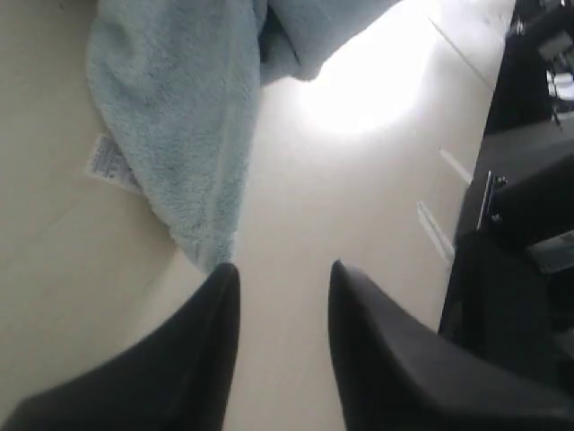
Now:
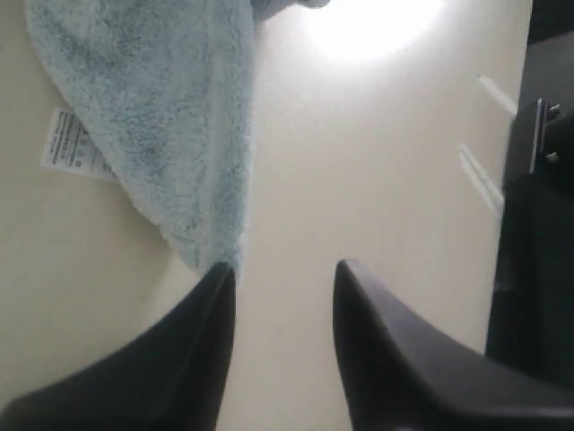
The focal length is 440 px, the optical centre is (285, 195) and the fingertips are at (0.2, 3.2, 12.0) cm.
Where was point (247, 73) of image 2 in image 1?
[252, 116]
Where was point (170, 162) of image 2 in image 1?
[186, 178]
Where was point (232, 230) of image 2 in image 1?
[229, 227]
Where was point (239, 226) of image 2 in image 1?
[234, 225]
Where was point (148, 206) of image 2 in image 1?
[164, 210]
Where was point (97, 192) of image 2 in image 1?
[122, 200]
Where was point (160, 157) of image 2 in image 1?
[178, 174]
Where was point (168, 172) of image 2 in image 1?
[183, 185]
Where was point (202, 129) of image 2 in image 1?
[213, 154]
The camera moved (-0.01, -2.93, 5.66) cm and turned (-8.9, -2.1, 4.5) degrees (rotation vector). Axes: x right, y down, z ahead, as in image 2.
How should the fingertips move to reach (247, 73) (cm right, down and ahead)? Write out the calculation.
In image 1: (252, 116)
Lens distortion: small
Without the rotation = (252, 116) rotated by (8.9, 2.1, -4.5) degrees = (258, 46)
Parallax in y = 46 - 73 = -27 px
Pixels from centre = 46 - 195 = -149 px
Depth = (focal length * move down - pixels from centre * move ahead) / parallax = (440 * (-2.93) - (-149) * 5.66) / (-27) = (-1289.2 - (-843.34)) / (-27) = -445.86 / (-27) = 16.5 cm
Right of the camera = (x - centre x) * depth / focal length = (247 - 285) * 16.5 / 440 = -1.4 cm
Down from the camera = (y - centre y) * depth / focal length = (73 - 195) * 16.5 / 440 = -4.6 cm
From the fingertips = (right, down, depth) - fingertips = (-1.4, -4.6, 16.5) - (0.2, 3.2, 12.0) = (-1.6, -7.8, 4.5) cm
Between the fingers? no
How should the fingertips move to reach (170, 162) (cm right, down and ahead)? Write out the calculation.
In image 1: (186, 178)
Lens distortion: small
Without the rotation = (186, 178) rotated by (8.9, 2.1, -4.5) degrees = (198, 116)
Parallax in y = 116 - 162 = -46 px
Pixels from centre = 116 - 195 = -79 px
Depth = (focal length * move down - pixels from centre * move ahead) / parallax = (440 * (-2.93) - (-79) * 5.66) / (-46) = (-1289.2 - (-447.14)) / (-46) = -842.06 / (-46) = 18.3 cm
Right of the camera = (x - centre x) * depth / focal length = (170 - 285) * 18.3 / 440 = -4.8 cm
Down from the camera = (y - centre y) * depth / focal length = (162 - 195) * 18.3 / 440 = -1.4 cm
From the fingertips = (right, down, depth) - fingertips = (-4.8, -1.4, 18.3) - (0.2, 3.2, 12.0) = (-5.0, -4.6, 6.3) cm
Between the fingers? no
